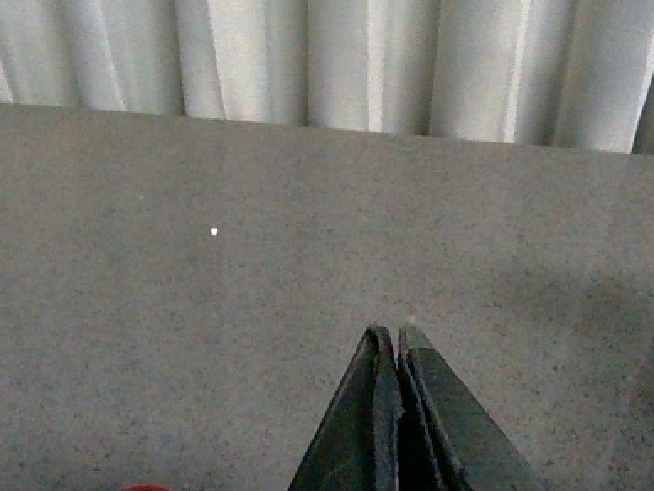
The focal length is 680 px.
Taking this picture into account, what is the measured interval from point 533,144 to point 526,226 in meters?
0.17

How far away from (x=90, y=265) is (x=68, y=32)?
29.6 cm

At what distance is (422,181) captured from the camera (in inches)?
24.48

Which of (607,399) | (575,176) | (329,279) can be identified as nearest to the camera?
(607,399)

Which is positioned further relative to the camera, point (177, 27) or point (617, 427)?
point (177, 27)

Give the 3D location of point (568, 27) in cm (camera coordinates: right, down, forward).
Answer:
(22.6, -20.3, 61.4)

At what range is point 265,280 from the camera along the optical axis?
493 millimetres

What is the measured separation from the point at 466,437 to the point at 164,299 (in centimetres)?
41.9

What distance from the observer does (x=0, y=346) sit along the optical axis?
1.429 ft

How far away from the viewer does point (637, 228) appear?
55.7 cm

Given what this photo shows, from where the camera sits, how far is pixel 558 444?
37.2 cm

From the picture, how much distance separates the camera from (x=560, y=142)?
2.215ft

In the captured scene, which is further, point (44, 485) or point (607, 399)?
point (607, 399)

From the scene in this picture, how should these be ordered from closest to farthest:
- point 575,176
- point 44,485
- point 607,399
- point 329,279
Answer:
1. point 44,485
2. point 607,399
3. point 329,279
4. point 575,176

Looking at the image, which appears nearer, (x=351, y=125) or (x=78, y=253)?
(x=78, y=253)

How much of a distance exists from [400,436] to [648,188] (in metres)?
0.61

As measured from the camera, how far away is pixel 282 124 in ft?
2.32

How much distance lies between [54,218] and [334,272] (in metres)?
0.24

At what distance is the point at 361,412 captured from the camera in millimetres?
79

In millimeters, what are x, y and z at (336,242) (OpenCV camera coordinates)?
(7, -3, 535)

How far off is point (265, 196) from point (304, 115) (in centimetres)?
14.9

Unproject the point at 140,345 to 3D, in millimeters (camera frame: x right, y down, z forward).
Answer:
(-120, 63, 437)

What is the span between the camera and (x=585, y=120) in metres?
0.65
